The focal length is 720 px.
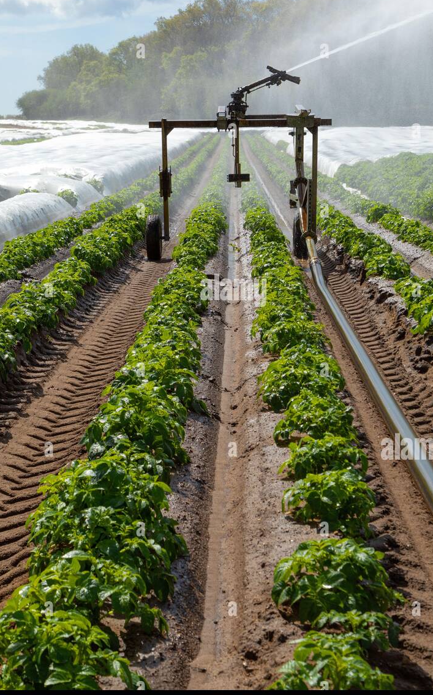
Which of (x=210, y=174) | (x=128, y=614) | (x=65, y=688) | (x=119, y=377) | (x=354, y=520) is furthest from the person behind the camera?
(x=210, y=174)

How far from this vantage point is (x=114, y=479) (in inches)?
208

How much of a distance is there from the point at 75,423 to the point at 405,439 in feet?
12.0

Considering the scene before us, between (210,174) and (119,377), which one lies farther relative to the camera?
(210,174)

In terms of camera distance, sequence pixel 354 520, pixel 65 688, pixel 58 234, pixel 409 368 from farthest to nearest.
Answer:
pixel 58 234 → pixel 409 368 → pixel 354 520 → pixel 65 688

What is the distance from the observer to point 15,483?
7101mm

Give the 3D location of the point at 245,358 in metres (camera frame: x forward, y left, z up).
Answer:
(9.92, -0.40, -0.15)

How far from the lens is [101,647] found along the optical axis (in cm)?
417

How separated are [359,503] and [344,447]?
0.73 metres

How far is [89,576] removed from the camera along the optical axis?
14.2ft

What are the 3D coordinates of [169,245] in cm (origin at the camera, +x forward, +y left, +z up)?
(1862, 122, 264)

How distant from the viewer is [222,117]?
541 inches

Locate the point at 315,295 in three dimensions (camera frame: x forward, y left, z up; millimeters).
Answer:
(13293, -1824, 969)

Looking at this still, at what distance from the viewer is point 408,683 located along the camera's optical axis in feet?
14.1

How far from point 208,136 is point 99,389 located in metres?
56.4

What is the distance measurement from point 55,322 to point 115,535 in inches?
269

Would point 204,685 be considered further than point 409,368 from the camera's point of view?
No

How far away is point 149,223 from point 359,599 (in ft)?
41.9

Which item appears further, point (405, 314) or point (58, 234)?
point (58, 234)

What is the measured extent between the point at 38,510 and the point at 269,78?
39.3ft

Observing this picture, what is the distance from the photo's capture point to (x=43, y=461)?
7521mm

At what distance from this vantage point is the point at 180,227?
20.8 metres

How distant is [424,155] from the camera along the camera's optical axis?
31.1 meters
